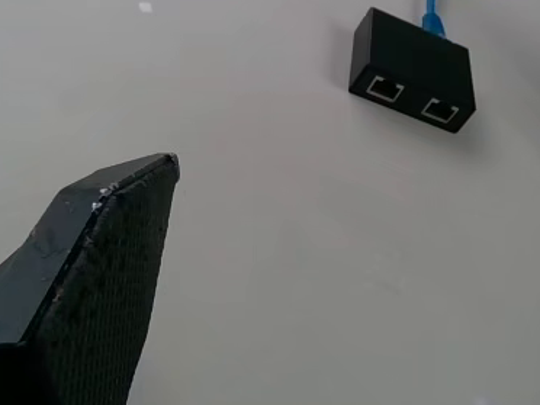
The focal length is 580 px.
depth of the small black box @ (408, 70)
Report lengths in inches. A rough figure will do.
10 in
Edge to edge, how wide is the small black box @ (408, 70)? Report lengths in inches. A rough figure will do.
2 in
